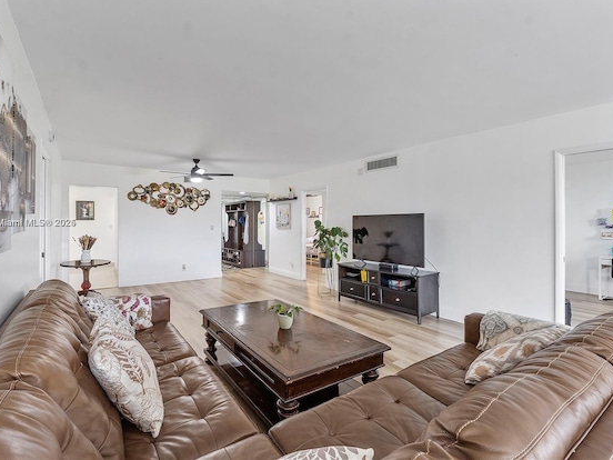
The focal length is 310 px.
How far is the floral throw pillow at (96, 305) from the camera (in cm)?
198.5
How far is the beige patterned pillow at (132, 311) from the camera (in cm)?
251.6
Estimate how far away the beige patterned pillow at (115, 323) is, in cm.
145.0
